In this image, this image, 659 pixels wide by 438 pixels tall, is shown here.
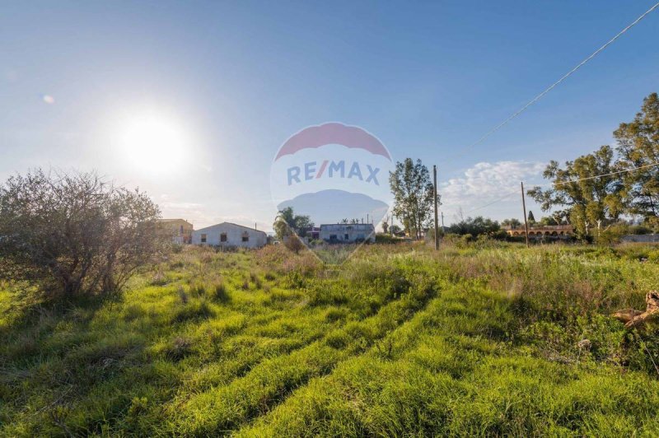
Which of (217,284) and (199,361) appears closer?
(199,361)

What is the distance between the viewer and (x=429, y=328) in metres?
4.29

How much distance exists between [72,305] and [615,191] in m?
42.6

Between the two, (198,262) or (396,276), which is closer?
(396,276)

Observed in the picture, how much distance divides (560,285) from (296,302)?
560 cm

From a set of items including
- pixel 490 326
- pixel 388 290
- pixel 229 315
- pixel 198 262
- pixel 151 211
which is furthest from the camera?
pixel 198 262

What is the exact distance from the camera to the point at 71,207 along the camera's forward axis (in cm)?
632

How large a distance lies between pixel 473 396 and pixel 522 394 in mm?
453

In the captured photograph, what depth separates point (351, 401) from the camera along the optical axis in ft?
8.34

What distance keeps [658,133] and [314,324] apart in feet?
112

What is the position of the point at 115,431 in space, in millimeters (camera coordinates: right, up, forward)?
(-1905, -1890, 2367)

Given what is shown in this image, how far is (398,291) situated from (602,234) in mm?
29330

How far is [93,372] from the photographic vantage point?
10.8 feet

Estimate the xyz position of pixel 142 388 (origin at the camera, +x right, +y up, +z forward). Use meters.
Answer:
(-2.05, -1.86, 2.93)

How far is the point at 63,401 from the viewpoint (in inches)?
109

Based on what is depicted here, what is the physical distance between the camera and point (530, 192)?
3544 cm

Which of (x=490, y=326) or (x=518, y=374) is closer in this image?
(x=518, y=374)

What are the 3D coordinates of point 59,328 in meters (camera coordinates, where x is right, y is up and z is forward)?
(-4.83, -1.95, 4.75)

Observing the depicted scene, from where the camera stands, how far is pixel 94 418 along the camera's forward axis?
2.50m

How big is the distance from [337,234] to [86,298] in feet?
149

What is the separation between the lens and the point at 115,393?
284 centimetres

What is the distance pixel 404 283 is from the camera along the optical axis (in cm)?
671

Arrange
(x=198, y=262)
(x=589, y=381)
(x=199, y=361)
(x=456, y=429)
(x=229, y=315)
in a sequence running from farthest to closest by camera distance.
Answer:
1. (x=198, y=262)
2. (x=229, y=315)
3. (x=199, y=361)
4. (x=589, y=381)
5. (x=456, y=429)
